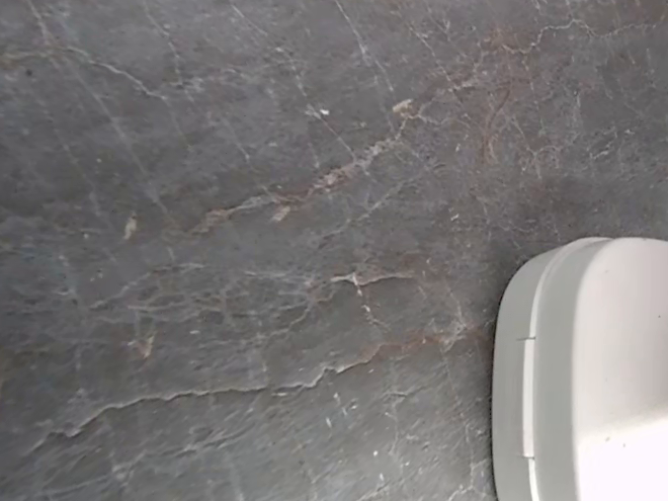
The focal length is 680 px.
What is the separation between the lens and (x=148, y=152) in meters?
0.174

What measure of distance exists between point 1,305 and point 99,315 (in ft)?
0.054

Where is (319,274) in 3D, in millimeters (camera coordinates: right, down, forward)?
(-1, 6, 184)

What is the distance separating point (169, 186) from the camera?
0.572ft

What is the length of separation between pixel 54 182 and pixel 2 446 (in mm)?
50

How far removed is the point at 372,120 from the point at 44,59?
74 mm

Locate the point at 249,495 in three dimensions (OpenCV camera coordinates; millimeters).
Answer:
(-17, 53, 170)

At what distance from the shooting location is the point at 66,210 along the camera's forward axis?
0.166 meters

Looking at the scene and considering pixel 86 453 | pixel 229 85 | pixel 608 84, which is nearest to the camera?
pixel 86 453

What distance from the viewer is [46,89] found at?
0.553ft

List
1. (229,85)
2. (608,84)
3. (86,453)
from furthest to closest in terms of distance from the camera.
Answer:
(608,84) → (229,85) → (86,453)

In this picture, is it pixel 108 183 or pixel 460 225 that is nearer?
pixel 108 183

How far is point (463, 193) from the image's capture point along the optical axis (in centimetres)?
20.5

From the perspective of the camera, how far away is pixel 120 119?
17.3 centimetres

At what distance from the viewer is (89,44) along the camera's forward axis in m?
0.173

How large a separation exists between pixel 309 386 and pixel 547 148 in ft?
0.355

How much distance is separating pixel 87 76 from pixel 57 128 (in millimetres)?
13

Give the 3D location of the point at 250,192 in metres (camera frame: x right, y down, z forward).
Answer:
(-0.017, -0.013, 0.181)

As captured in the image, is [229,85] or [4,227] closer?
[4,227]

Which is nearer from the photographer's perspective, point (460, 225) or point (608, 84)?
point (460, 225)

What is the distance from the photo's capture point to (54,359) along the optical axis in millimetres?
161

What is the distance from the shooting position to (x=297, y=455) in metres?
0.175
